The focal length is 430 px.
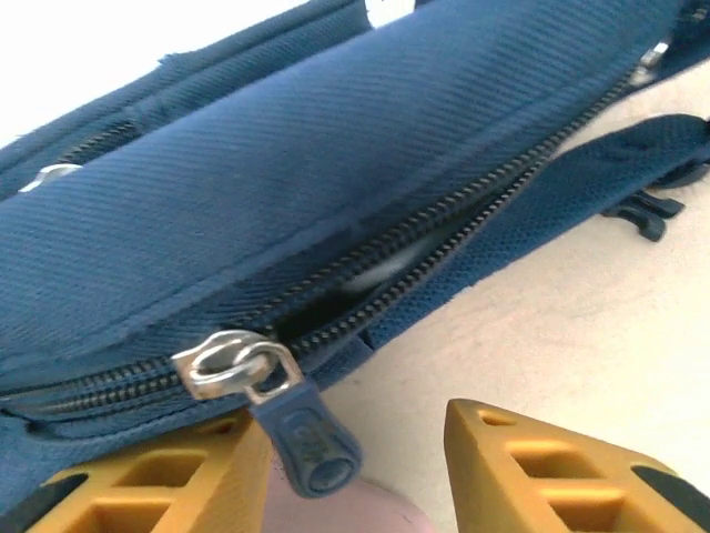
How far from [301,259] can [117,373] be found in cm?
3.0

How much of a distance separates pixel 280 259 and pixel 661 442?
196 mm

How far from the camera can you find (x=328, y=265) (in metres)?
0.065

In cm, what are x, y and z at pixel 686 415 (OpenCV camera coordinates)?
(14.2, 6.4, 18.1)

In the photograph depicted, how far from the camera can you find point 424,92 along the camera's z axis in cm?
6.1

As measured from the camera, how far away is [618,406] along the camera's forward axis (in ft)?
0.616

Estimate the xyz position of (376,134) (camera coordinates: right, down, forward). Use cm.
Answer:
(0.4, -1.8, 6.0)

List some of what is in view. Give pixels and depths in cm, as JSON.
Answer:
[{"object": "metal slider", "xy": [227, 363], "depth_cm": 6.3}]

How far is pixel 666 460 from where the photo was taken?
173mm

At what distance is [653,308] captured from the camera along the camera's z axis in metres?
0.209

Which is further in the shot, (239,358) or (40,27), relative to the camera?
(40,27)

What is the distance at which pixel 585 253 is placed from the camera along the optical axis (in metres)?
0.233

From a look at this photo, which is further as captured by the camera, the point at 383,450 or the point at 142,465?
the point at 383,450

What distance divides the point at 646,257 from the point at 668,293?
23 mm

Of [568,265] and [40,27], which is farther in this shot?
[40,27]

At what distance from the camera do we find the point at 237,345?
0.204 ft

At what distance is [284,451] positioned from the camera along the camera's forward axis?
7.1cm

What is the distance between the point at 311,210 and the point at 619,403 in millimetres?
191
